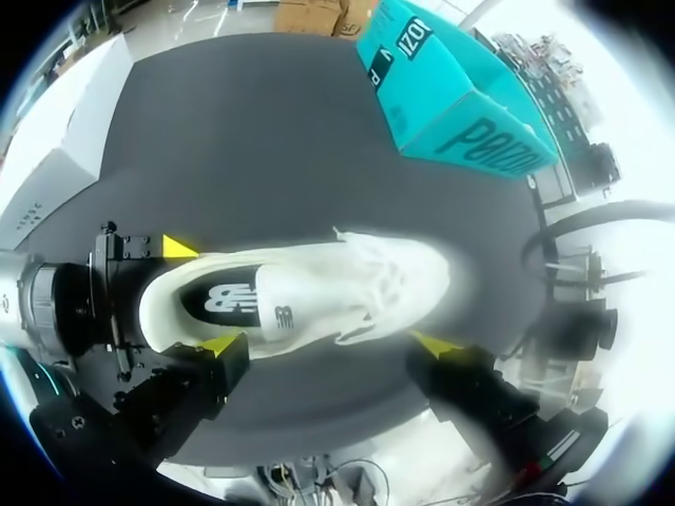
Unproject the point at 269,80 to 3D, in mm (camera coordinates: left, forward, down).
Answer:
(90, 244, -258)

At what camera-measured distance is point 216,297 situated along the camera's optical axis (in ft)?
0.549

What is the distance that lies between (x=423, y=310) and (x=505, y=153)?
306 mm

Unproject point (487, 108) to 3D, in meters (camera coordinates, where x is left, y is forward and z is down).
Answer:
(-0.174, 0.159, -0.164)

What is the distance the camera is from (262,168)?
231 millimetres

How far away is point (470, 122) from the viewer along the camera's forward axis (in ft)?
0.639

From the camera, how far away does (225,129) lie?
0.222m

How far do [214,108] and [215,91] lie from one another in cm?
3.8

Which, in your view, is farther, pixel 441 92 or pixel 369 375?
pixel 369 375

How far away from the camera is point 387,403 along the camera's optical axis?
0.793 ft

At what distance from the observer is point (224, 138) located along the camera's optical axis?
22.1 centimetres

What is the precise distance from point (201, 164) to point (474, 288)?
0.421m

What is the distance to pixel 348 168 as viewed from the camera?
260 mm

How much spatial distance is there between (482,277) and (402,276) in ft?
0.680

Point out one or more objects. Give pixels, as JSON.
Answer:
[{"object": "shoe", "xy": [306, 291]}]

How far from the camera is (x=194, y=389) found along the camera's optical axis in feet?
0.181

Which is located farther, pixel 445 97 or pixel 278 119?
pixel 278 119
